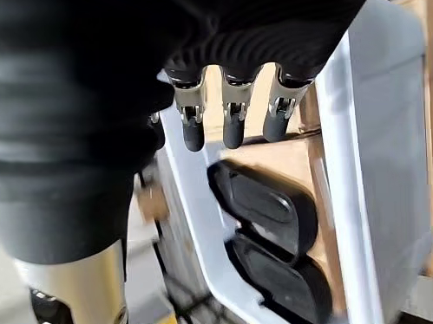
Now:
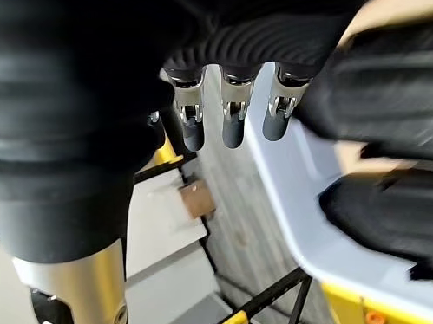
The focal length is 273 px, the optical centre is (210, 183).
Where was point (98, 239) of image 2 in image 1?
on the gripper
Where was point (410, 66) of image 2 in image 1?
[260, 186]
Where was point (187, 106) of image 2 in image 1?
on the gripper
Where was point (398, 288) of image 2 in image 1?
[255, 311]
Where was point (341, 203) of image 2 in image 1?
[234, 249]
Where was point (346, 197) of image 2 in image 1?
[236, 246]
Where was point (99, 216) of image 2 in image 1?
on the gripper
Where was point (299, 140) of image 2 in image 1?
[212, 203]
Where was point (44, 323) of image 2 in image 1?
on the gripper
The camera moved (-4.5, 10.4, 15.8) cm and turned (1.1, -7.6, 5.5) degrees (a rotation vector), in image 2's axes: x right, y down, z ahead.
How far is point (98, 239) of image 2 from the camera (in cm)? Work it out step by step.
Same point in image 1: it moves with the camera, so can't triangulate
Depth: about 6.6 cm
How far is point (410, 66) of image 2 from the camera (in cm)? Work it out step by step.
Same point in image 1: (260, 186)
Lens distortion: small
Corrected for the turn = (260, 186) rotated by (-1.1, 7.6, -5.5) degrees = (299, 185)
Parallax in y = 185 - 66 = 119 px
Pixels from centre = 185 - 183 = 2 px
Depth = (focal length * move down - pixels from centre * move ahead) / parallax = (273 * 10.4 - 2 * 15.8) / 119 = (2839.2 - 31.6) / 119 = 2807.6 / 119 = 23.6 cm
